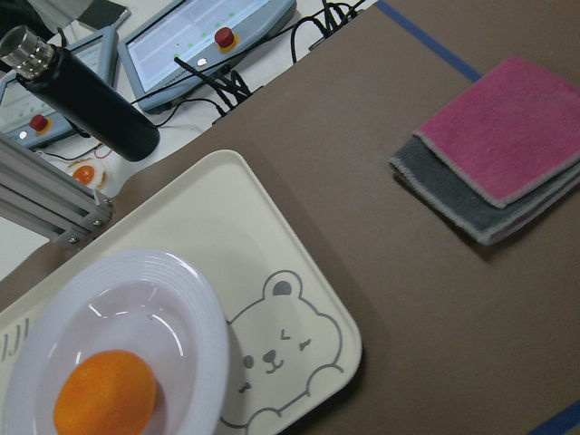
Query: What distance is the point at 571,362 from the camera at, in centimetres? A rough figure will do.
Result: 26 cm
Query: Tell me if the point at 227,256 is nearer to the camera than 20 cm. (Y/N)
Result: N
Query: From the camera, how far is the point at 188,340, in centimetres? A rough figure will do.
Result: 36 cm
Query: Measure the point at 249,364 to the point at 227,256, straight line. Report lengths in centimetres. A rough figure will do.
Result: 10 cm
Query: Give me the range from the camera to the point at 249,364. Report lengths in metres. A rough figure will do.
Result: 0.33 m
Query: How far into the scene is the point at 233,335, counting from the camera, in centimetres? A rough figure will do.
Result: 35 cm
